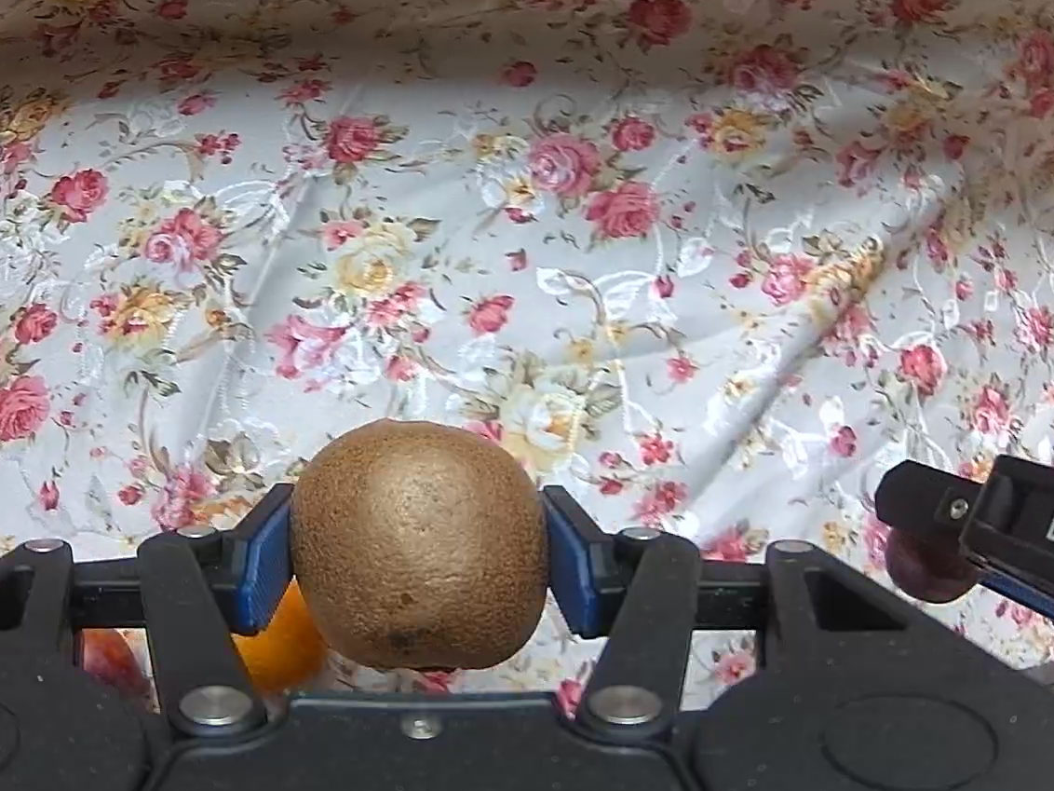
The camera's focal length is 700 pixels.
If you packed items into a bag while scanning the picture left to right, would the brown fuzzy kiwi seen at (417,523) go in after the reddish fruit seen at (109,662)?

Yes

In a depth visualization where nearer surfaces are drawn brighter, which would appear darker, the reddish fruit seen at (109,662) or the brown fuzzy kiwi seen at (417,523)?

The reddish fruit

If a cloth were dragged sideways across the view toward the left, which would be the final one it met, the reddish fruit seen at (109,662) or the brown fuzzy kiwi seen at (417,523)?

The reddish fruit

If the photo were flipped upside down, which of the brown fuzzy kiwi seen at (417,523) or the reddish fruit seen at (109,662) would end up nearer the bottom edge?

The brown fuzzy kiwi

